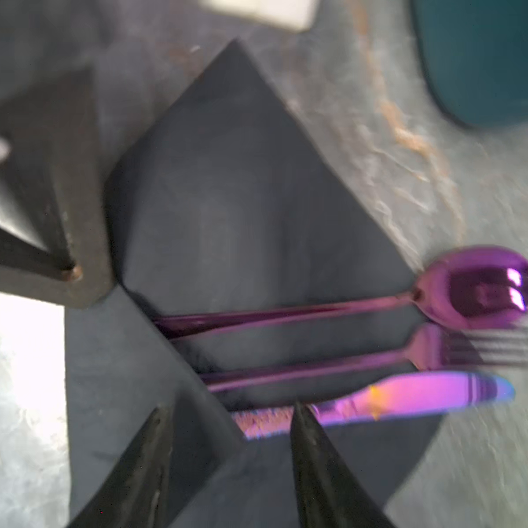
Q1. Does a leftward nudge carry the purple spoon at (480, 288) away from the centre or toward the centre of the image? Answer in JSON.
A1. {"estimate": "toward the centre"}

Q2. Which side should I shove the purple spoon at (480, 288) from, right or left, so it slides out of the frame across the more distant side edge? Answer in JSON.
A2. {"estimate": "right"}

